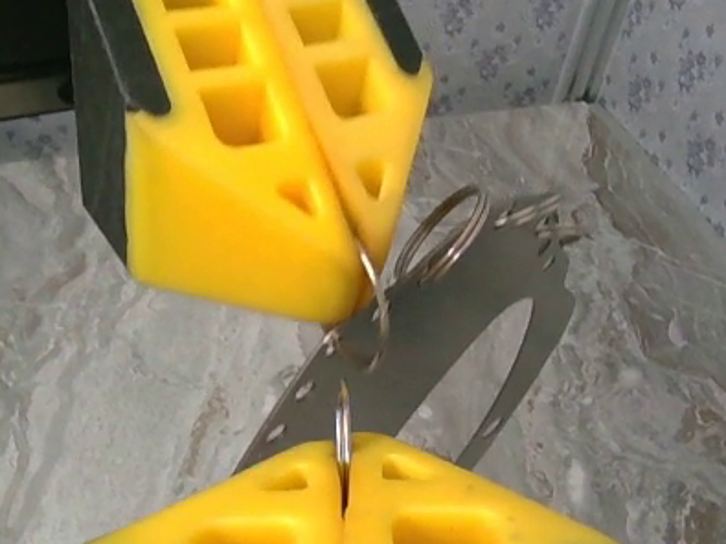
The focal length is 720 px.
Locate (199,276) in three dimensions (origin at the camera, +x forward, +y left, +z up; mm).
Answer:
(109, 25, -1)

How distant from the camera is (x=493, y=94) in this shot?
0.892 meters

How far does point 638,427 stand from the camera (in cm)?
55.6

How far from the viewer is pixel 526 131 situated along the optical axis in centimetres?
80.9

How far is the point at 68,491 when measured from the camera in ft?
1.572

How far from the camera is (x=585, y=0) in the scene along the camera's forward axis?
82.3cm

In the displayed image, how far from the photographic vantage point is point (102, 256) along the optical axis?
24.41 inches

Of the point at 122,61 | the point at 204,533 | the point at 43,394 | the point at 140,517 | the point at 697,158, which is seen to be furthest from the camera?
the point at 697,158

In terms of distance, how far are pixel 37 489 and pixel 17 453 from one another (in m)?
0.033

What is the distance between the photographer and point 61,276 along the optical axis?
602 millimetres

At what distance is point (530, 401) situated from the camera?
56.3 cm

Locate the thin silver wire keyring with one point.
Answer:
[440, 238]

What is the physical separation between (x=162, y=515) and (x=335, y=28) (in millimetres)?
80

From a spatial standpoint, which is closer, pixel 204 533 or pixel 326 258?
pixel 204 533

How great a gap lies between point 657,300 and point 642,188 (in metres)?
0.160

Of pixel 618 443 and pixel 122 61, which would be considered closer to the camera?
pixel 122 61

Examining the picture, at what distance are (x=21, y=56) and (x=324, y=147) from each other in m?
0.075

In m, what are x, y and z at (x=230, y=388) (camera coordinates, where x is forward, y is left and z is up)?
(0.544, 0.099, -0.086)
